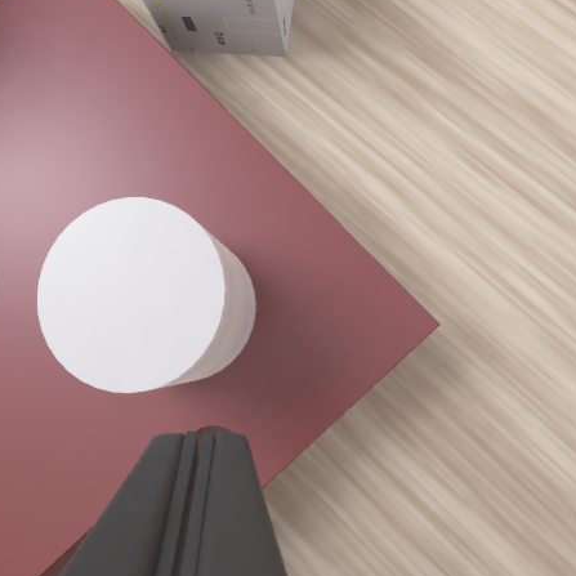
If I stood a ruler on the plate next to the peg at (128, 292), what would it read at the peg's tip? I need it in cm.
Approximately 4.6 centimetres
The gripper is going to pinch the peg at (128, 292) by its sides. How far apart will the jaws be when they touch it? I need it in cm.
Approximately 4.7 centimetres
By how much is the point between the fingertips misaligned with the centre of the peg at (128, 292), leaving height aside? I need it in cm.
Approximately 3.9 centimetres
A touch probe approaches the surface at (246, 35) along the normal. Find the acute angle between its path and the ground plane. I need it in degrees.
Approximately 0 degrees
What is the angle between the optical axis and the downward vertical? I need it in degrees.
Approximately 9 degrees
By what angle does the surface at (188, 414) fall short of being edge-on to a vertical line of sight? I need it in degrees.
Approximately 90 degrees
